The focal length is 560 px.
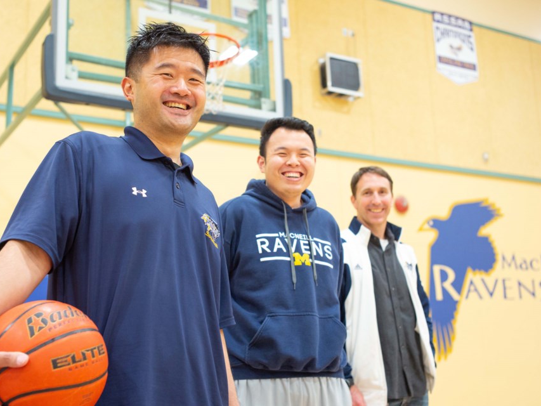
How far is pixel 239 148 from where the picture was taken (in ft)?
16.5

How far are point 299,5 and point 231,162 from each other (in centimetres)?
191

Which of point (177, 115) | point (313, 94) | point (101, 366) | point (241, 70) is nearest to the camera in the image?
point (101, 366)

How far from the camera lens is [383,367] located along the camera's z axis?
257cm

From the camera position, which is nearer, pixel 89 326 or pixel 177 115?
pixel 89 326

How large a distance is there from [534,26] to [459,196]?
107 inches

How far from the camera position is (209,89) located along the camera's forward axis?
373 centimetres

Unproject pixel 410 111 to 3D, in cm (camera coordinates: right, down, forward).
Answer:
(154, -100, 619)

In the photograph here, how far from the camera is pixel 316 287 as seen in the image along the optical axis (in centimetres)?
219

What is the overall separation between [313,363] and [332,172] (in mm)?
3541

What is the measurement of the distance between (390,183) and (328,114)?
9.02ft

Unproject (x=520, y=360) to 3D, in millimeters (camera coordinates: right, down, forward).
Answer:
(2661, 1679, 6026)

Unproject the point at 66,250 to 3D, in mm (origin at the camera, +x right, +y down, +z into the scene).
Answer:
(-480, 111, 1321)

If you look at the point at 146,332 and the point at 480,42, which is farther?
the point at 480,42

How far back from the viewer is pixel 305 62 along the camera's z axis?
5652 millimetres

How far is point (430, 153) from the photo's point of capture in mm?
6166

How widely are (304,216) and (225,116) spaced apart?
59.2 inches

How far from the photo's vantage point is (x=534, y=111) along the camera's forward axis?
702cm

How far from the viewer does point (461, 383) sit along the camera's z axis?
5577 millimetres

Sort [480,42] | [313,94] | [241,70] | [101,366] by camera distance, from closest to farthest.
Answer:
[101,366] < [241,70] < [313,94] < [480,42]

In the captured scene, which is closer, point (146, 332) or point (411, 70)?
point (146, 332)

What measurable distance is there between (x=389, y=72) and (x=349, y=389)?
4510 mm

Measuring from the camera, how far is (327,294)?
7.27 ft
